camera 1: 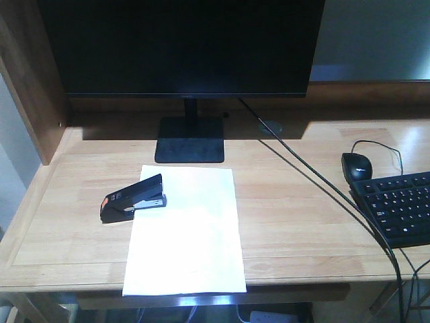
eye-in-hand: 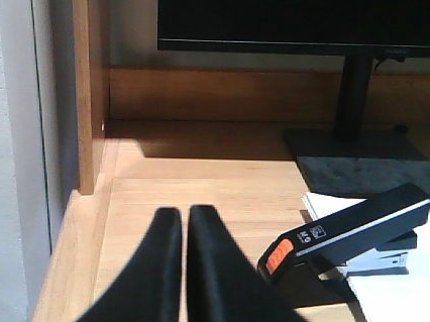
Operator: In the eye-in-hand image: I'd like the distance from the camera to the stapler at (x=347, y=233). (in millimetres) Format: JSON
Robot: {"result_mm": 411}
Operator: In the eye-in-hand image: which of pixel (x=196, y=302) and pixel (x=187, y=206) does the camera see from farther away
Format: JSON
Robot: {"result": "pixel (x=187, y=206)"}
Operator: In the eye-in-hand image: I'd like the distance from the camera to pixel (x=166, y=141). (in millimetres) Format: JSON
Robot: {"result_mm": 678}
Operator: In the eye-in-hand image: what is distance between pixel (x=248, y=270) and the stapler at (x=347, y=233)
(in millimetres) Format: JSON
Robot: {"result_mm": 338}
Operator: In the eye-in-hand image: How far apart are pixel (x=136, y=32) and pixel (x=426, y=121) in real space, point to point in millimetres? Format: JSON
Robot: {"result_mm": 455}
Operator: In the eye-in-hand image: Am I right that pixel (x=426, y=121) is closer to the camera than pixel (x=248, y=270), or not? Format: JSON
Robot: {"result": false}
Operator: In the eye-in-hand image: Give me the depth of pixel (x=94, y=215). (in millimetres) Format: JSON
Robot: {"result_mm": 501}
